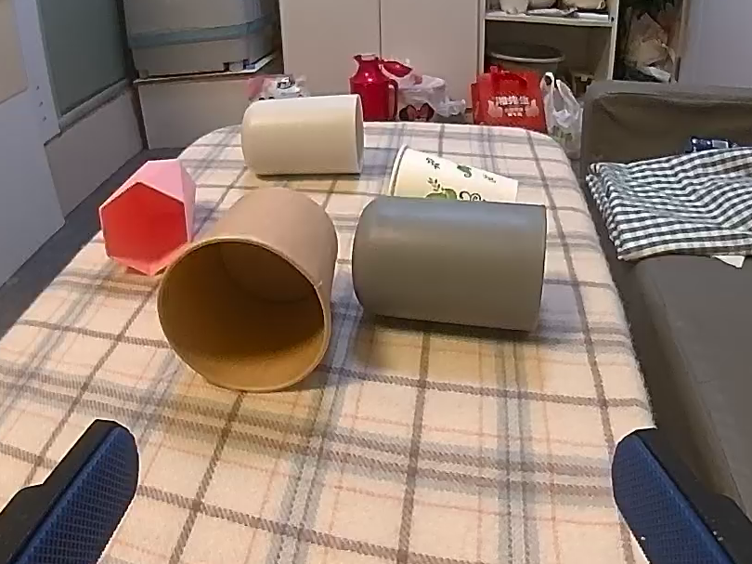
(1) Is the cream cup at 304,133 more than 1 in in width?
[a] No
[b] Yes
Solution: b
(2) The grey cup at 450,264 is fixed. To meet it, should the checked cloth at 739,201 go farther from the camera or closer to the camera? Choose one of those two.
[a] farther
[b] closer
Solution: b
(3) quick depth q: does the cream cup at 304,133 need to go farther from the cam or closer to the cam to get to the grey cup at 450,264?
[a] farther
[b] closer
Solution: b
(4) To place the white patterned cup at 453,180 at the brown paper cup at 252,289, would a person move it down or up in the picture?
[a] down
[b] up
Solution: a
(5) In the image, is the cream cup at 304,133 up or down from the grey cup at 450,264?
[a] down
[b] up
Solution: b
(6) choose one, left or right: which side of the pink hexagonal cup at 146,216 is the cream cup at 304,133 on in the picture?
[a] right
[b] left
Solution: a
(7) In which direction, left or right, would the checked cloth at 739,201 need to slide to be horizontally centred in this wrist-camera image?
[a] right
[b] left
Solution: b
